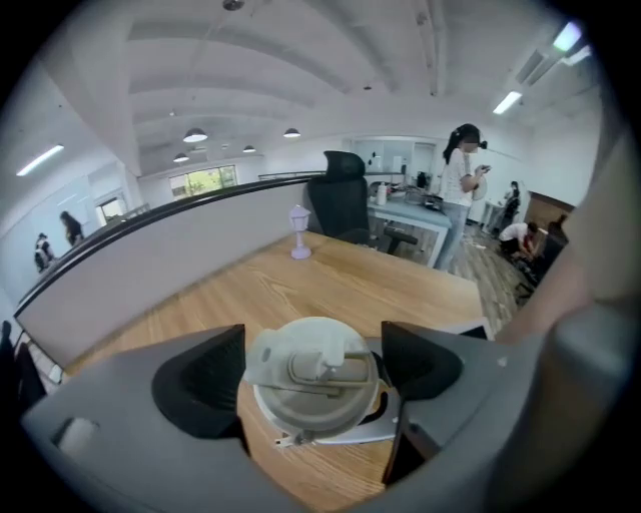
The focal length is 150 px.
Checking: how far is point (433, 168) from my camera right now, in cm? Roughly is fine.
384cm

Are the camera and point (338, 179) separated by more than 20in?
yes

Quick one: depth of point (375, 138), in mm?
4283mm

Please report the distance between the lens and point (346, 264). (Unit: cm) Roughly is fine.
51cm

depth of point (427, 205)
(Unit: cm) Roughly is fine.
116cm

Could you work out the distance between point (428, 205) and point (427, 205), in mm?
9mm

